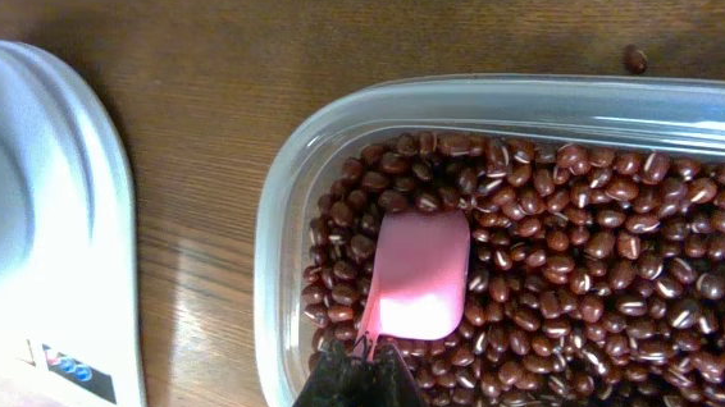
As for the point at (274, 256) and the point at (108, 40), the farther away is the point at (108, 40).
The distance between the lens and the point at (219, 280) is 0.223 m.
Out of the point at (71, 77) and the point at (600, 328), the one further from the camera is the point at (71, 77).
